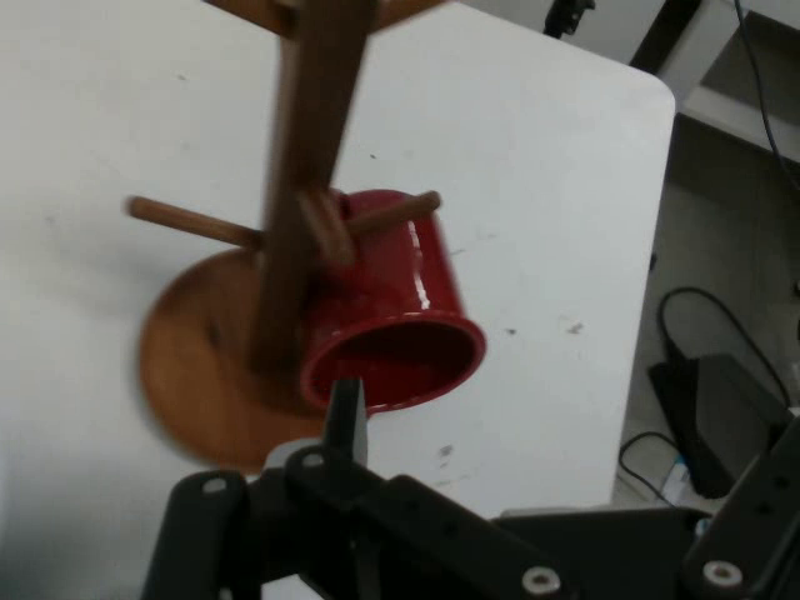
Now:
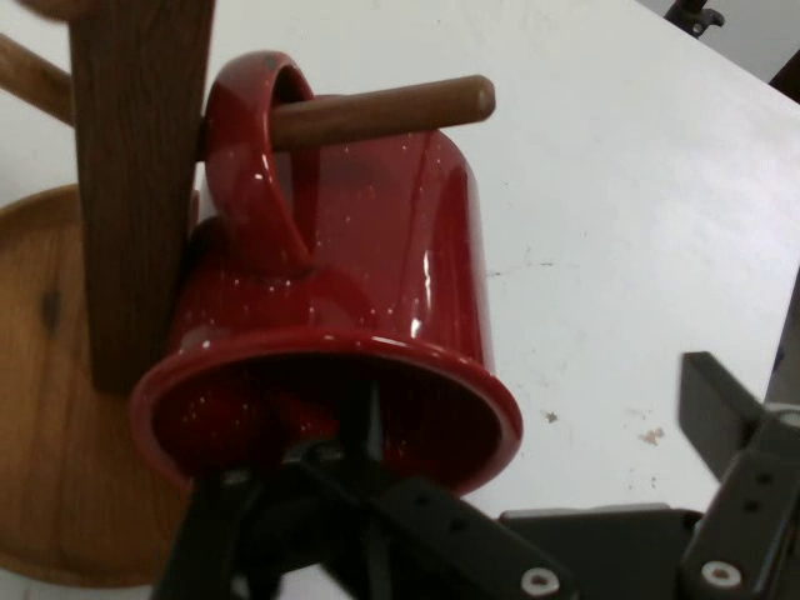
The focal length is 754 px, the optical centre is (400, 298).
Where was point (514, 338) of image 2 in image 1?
[479, 288]
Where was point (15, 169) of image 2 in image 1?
[157, 253]
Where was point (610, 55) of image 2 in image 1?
[508, 73]
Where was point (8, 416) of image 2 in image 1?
[211, 394]
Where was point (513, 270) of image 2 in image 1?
[470, 245]
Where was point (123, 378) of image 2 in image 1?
[269, 360]
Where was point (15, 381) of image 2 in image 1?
[208, 375]
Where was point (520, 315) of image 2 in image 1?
[480, 273]
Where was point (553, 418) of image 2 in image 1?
[512, 331]
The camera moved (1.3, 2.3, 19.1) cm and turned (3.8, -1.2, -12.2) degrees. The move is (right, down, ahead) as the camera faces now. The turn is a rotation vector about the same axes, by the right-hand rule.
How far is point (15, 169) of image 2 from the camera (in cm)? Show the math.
In image 1: (157, 253)
Lens distortion: small
With the camera's turn undone = (157, 253) rotated by (-3.8, 1.2, 12.2) degrees = (185, 255)
Shift in x = 185 - 15 = 170 px
Pixels from centre = 185 - 400 = -215 px
Depth = (focal length * move right - pixels from centre * move ahead) / shift = (754 * 1.3 - (-215) * 19.1) / 170 = (980.2 - (-4106.5)) / 170 = 5086.7 / 170 = 29.9 cm
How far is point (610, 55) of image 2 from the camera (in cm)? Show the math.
In image 1: (508, 73)
Lens distortion: small
With the camera's turn undone = (508, 73) rotated by (-3.8, 1.2, 12.2) degrees = (562, 154)
Shift in y = 154 - 55 = 99 px
Pixels from centre = 154 - 298 = -144 px
Depth = (focal length * move down - pixels from centre * move ahead) / shift = (754 * 2.3 - (-144) * 19.1) / 99 = (1734.2 - (-2750.4)) / 99 = 4484.6 / 99 = 45.3 cm
